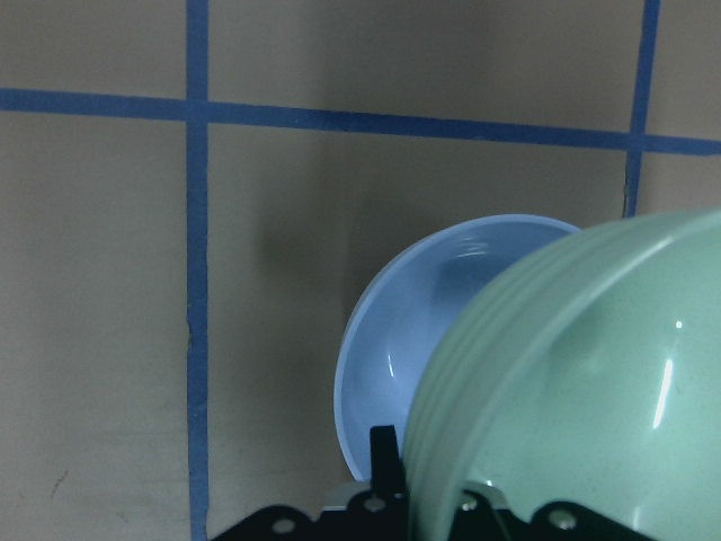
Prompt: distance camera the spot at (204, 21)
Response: 24.1 cm

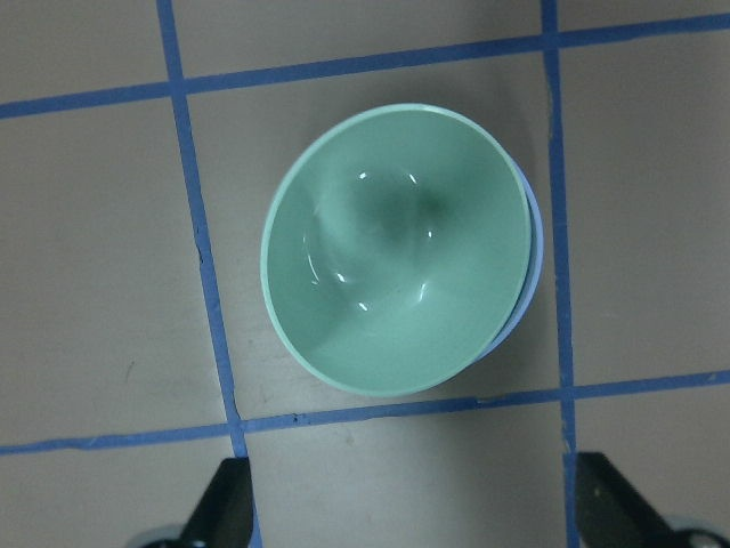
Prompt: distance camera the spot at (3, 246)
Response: 36.3 cm

